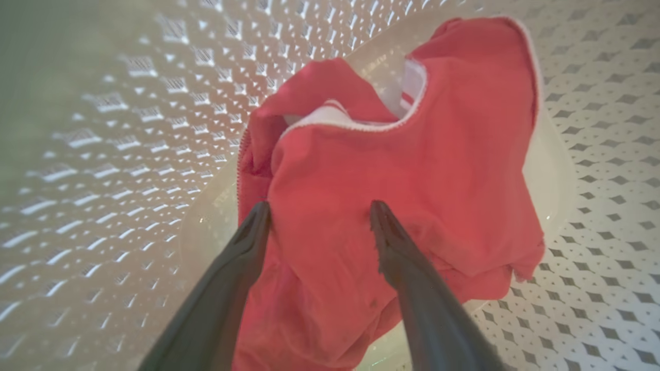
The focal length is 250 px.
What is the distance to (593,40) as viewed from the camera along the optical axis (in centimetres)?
9.3

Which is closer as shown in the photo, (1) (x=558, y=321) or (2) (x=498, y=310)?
(1) (x=558, y=321)

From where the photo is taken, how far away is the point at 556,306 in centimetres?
14.5

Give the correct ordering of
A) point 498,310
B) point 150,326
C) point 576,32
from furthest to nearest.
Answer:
point 498,310
point 150,326
point 576,32

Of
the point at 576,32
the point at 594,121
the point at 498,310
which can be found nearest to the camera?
the point at 576,32

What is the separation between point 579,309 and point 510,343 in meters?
0.04

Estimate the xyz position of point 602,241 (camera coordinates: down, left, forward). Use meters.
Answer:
(0.036, -0.159, 0.137)

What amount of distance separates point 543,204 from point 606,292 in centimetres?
5.8

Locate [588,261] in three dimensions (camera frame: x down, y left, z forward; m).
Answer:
(0.050, -0.156, 0.143)

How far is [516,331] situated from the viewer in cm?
15.2

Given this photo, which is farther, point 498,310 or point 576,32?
point 498,310

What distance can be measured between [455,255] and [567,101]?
9.5cm

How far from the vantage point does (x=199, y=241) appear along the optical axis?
15.8 centimetres

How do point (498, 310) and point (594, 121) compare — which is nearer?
point (594, 121)

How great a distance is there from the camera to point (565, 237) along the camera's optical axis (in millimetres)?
157

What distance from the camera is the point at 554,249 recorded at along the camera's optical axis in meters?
0.16

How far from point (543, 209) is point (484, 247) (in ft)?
0.28

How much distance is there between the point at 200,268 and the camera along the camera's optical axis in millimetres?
161

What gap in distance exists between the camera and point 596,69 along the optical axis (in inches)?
3.93

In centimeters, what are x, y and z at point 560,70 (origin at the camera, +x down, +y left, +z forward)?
(-5.0, -10.8, 11.1)

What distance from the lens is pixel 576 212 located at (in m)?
0.15

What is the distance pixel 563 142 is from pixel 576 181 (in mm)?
26

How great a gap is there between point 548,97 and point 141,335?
0.25m
